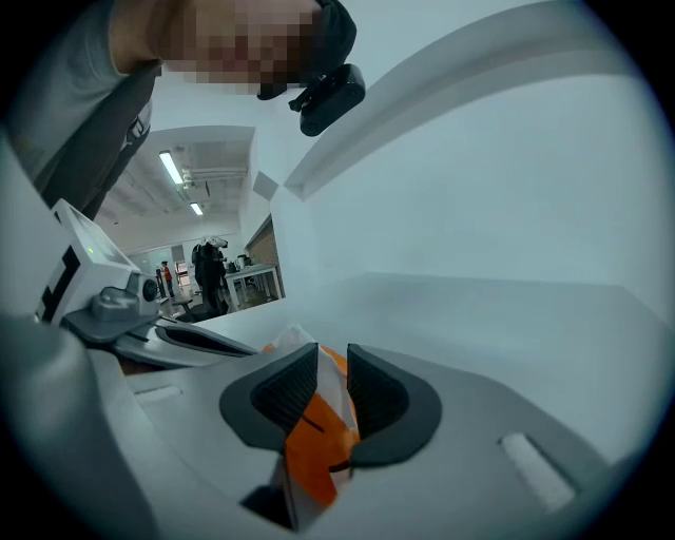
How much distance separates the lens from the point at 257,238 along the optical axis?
11.432 feet

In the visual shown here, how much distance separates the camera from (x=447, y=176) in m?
0.420

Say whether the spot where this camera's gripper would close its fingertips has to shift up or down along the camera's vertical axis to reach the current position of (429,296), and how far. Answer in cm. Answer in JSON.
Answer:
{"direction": "down", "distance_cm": 3.0}

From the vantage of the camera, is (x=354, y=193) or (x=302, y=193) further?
(x=302, y=193)

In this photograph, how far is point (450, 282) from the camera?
1.474 ft

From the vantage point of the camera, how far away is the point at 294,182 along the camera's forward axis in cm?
118.0

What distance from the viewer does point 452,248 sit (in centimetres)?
46.5

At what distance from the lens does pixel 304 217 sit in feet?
4.198

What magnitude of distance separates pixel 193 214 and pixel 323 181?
591.1 cm

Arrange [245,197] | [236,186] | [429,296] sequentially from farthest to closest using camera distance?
[236,186] > [245,197] > [429,296]

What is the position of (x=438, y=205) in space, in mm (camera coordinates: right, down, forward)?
(362, -213, 474)

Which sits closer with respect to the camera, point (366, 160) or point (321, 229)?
point (366, 160)

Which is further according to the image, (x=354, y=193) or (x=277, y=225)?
(x=277, y=225)

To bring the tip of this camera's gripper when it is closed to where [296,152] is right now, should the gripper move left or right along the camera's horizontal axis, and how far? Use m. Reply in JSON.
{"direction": "left", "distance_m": 0.234}

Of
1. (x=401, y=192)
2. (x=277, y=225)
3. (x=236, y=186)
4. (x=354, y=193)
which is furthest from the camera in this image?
(x=236, y=186)

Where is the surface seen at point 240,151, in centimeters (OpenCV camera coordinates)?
(-196.0, -242.6, 263.1)

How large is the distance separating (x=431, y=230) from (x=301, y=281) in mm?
1025

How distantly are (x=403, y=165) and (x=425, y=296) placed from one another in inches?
19.89

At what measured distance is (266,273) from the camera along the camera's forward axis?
334.7cm

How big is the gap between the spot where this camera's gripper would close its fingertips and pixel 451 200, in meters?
0.579

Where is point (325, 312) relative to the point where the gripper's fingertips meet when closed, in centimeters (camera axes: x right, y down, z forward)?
(-1.7, 7.5, 32.0)

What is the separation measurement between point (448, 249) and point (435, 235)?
0.069m

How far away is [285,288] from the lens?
62.07 inches

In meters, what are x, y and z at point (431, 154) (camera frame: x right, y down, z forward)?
(0.343, -0.393, 0.437)

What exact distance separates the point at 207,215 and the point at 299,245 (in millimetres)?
5549

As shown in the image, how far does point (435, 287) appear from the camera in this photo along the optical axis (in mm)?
443

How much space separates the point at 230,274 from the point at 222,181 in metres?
3.121
